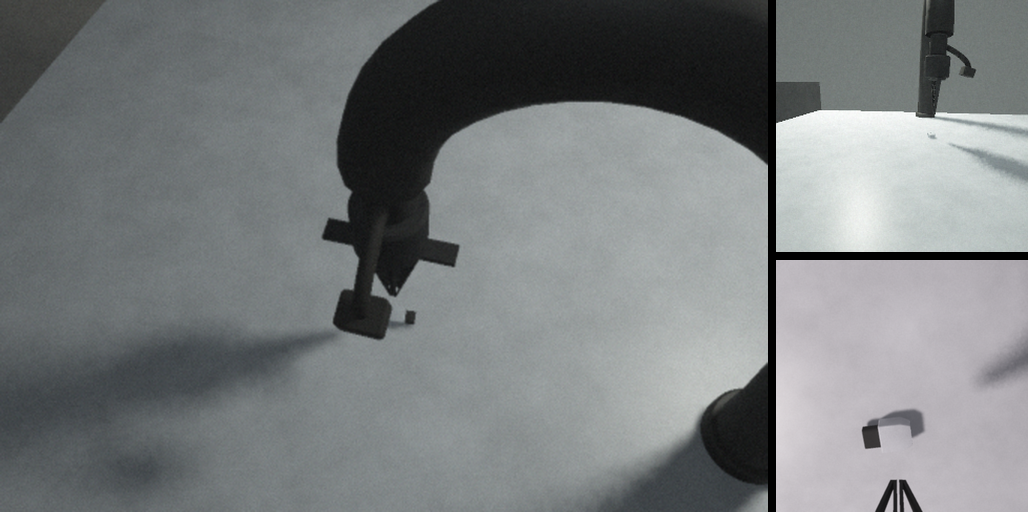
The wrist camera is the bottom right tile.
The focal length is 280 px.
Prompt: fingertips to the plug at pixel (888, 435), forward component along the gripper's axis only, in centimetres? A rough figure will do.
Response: 5 centimetres

